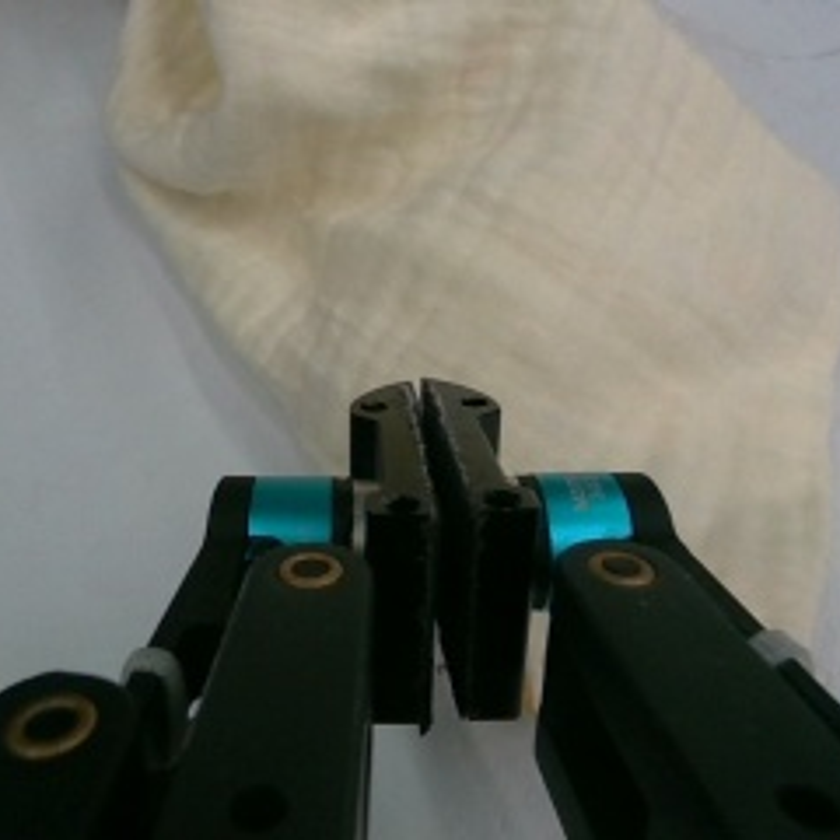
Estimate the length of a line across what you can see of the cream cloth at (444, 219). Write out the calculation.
Real span ≈ 16.8 cm
Endpoints: (115, 101), (833, 359)
Span in pixels = √((833 − 115)² + (359 − 101)²) = 763 px
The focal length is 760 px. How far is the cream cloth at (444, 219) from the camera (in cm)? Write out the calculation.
Depth = focal length × real span / span in pixels = 760 × 16.8 / 763 = 16.7 cm
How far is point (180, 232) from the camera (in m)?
0.174
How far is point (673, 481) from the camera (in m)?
0.130
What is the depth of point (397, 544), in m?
0.077
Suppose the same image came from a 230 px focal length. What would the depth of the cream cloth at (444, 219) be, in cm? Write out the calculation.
Depth = focal length × real span / span in pixels = 230 × 16.8 / 763 = 5.1 cm
